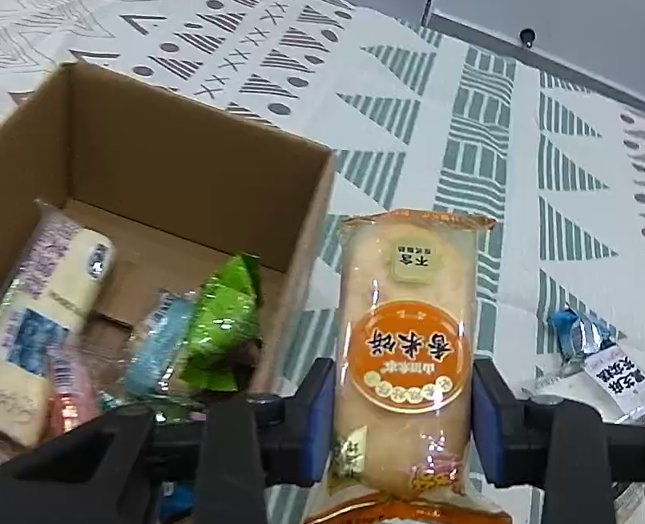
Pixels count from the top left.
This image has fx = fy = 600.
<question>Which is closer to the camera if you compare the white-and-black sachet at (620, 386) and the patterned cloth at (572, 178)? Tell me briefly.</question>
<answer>The white-and-black sachet, by the look of it.</answer>
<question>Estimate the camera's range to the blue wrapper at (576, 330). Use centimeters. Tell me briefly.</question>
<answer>The depth is 33.2 cm.</answer>
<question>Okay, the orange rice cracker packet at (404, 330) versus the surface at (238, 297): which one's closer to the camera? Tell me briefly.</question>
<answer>It looks like the orange rice cracker packet at (404, 330) is nearer.</answer>
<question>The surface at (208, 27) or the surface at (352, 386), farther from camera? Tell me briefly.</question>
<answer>Looks like the surface at (208, 27).</answer>
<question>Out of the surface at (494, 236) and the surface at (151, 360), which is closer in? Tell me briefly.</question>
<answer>The surface at (151, 360) is nearer.</answer>
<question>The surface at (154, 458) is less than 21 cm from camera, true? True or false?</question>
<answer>True</answer>
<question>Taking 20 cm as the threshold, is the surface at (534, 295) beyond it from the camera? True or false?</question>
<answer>True</answer>
